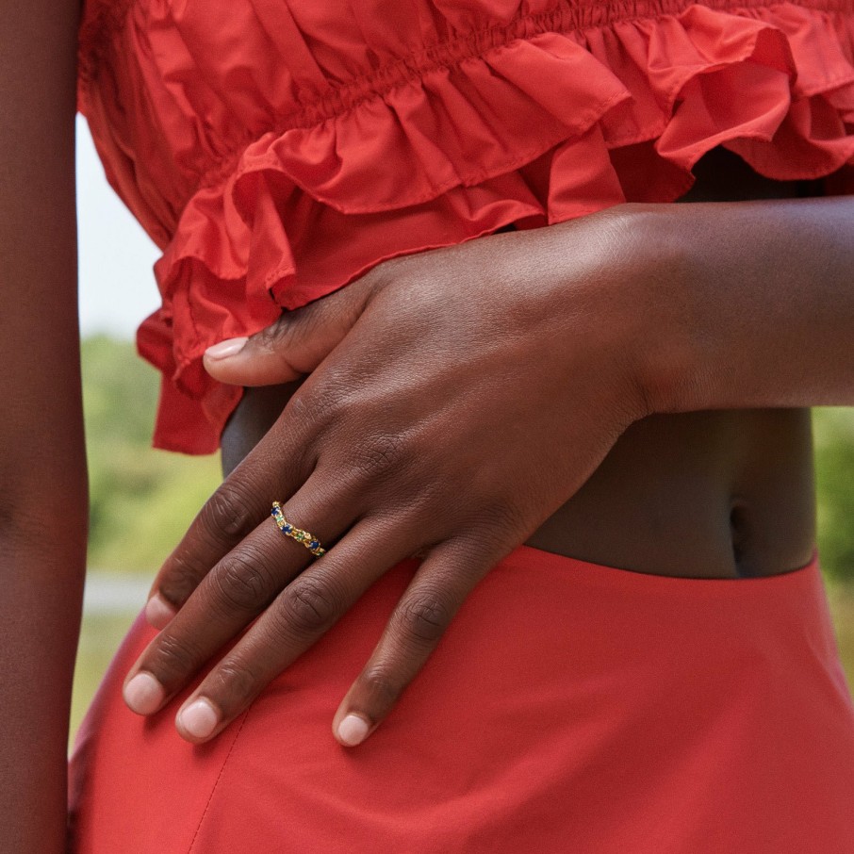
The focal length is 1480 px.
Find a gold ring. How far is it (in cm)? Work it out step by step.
Pixel: (296, 532)
Endpoints: (270, 510), (322, 554)
Size in the image = sqrt((322 - 270)**2 + (554 - 510)**2) = 68 px
Real size ~ 1.9 cm
Distance from the camera = focal length * real size / size in the image = 1480 * 1.9 / 68 = 41.4 cm
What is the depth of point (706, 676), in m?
0.430
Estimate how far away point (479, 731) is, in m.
0.407
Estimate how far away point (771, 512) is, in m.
0.474
